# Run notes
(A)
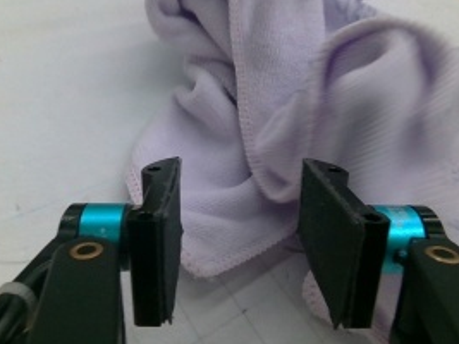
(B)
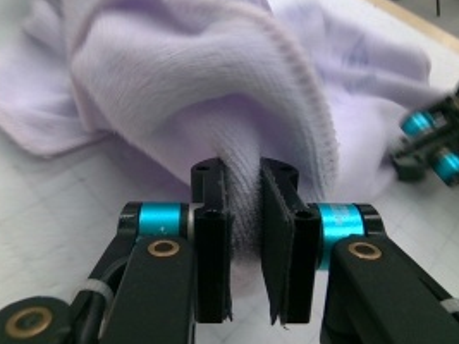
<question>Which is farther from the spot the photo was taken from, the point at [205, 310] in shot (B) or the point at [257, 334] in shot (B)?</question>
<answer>point at [257, 334] in shot (B)</answer>
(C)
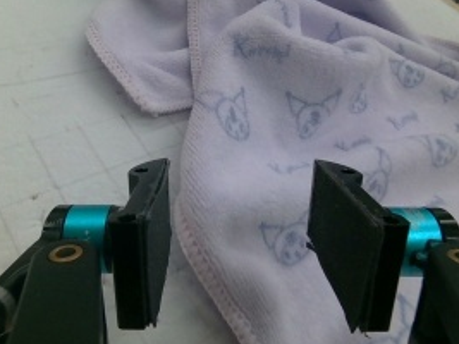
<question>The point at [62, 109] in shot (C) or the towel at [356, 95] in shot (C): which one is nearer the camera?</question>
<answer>point at [62, 109] in shot (C)</answer>
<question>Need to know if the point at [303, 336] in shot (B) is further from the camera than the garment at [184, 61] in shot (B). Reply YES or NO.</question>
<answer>YES.</answer>
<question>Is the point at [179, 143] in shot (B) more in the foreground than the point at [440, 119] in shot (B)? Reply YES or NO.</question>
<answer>YES.</answer>
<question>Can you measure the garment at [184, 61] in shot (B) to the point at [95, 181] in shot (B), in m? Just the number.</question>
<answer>0.095</answer>
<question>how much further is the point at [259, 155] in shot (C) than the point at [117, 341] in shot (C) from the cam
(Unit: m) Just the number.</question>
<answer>0.048</answer>
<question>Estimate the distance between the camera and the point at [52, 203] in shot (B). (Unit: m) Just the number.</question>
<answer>0.159</answer>
